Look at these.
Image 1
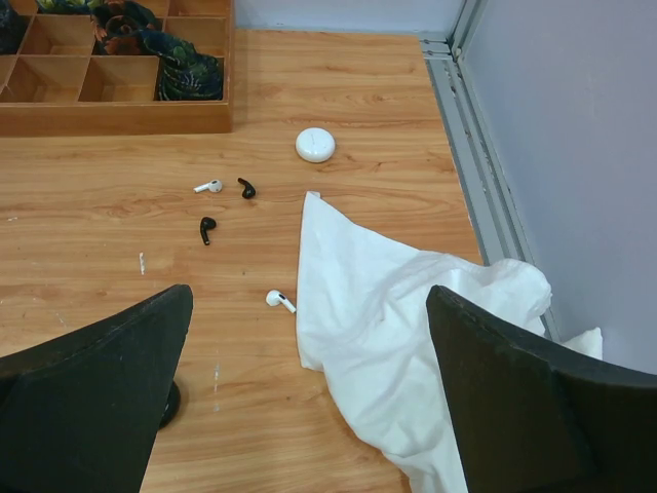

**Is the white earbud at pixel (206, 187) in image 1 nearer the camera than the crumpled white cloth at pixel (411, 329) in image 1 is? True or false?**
false

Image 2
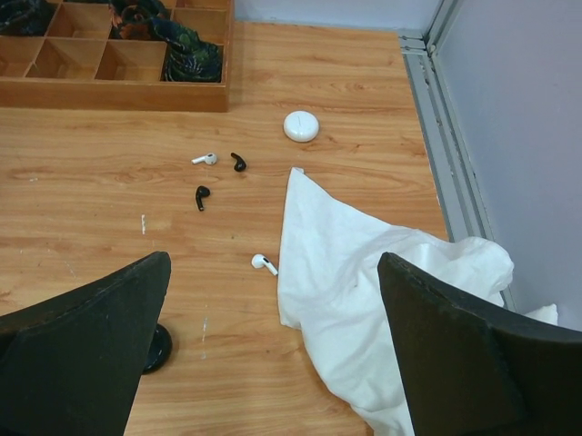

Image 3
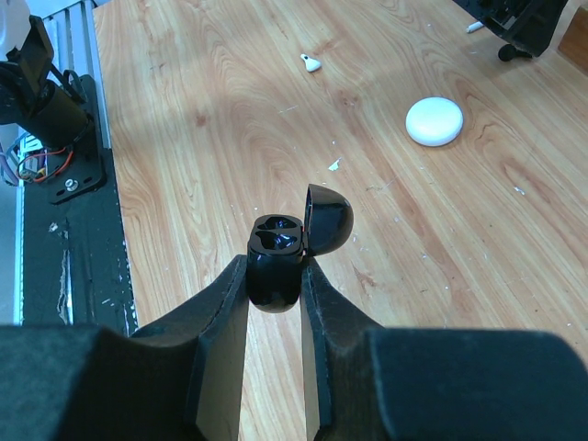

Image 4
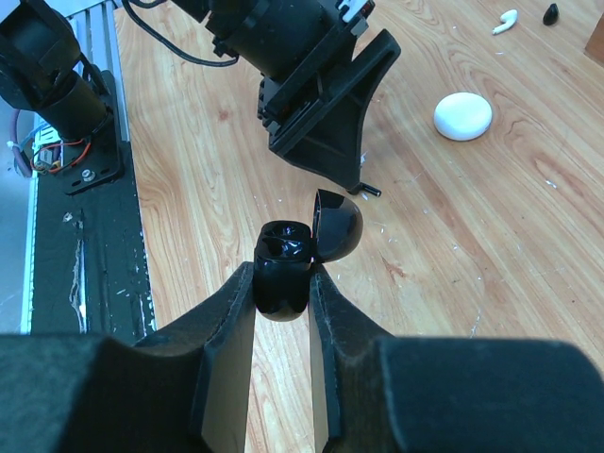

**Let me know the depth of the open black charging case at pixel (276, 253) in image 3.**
I'd estimate 12.3 cm.

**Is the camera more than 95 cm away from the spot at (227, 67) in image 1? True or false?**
false

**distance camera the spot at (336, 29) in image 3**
42.9 cm.

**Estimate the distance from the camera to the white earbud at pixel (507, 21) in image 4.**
39.1 cm, roughly.

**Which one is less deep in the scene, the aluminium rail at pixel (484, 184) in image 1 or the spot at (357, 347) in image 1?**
Should be the spot at (357, 347) in image 1.

